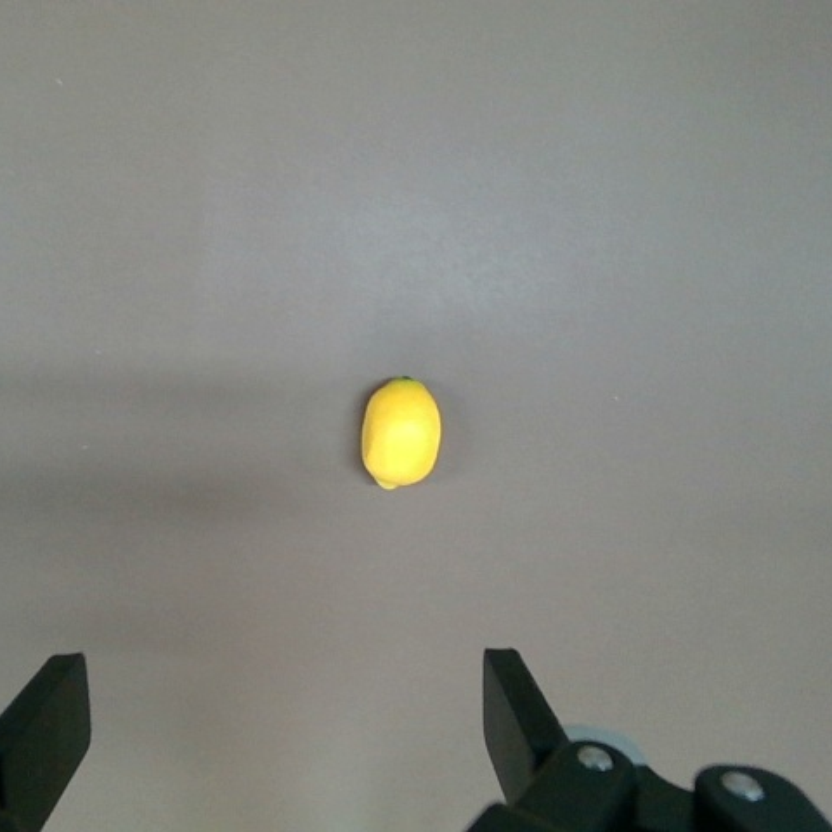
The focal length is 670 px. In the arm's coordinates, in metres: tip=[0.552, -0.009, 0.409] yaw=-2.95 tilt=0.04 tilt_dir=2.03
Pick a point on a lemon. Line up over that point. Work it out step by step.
Lemon: pixel (401, 437)
Where the gripper would land: (307, 415)
Gap right in the image ≈ 0.073 m
Gap up in the image ≈ -0.010 m
Image right, in the arm's axes = (cos(yaw), sin(yaw)) = (cos(-2.95), sin(-2.95)) = (-0.982, -0.190)
Image up, in the arm's axes = (-sin(yaw), cos(yaw)) = (0.190, -0.982)
Move = gap right · image right + gap up · image up = 0.073 · (-0.982, -0.190) + (-0.010) · (0.190, -0.982) = (-0.074, -0.004) m
Target = tip + move = (0.552, -0.009) + (-0.074, -0.004) = (0.478, -0.013) m
Length of the move = √((-0.074)² + (-0.004)²) = 0.074 m
Lined up before the move (within 0.02 m)? 0.074 ≥ 0.02, so no
